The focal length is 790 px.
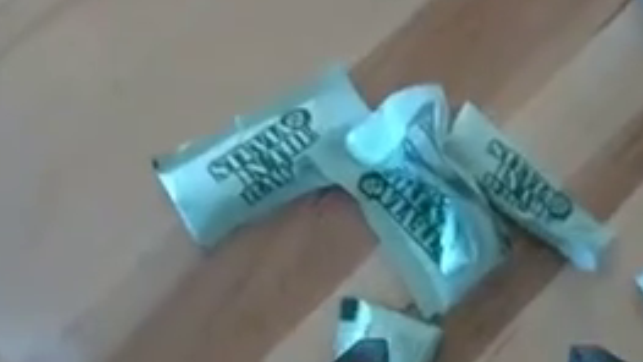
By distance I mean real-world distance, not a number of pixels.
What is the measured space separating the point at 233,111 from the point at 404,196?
5.6 cm

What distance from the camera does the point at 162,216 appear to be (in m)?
0.228

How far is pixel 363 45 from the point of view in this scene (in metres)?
0.242

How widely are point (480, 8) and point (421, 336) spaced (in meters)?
0.103

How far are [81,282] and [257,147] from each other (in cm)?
6.0

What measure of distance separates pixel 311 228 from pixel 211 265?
0.098 feet

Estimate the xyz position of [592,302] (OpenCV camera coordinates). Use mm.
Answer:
(84, 37, 234)

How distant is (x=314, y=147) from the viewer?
23.0 cm

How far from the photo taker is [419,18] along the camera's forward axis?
0.245 metres

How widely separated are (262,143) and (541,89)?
88 mm

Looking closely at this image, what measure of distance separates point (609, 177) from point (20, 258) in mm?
174

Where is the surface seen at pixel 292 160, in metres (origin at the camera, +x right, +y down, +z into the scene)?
(-0.008, -0.006, 0.230)

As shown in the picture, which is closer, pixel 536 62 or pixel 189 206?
pixel 189 206

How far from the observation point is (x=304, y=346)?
225 millimetres

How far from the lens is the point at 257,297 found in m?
0.226

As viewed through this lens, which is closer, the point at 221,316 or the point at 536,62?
the point at 221,316

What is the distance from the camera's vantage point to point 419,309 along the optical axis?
8.93 inches

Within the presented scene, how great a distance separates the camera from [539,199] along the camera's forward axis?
0.231 m

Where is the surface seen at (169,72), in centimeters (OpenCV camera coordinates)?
(-4.2, -3.0, 23.5)

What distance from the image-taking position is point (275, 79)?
9.36 inches
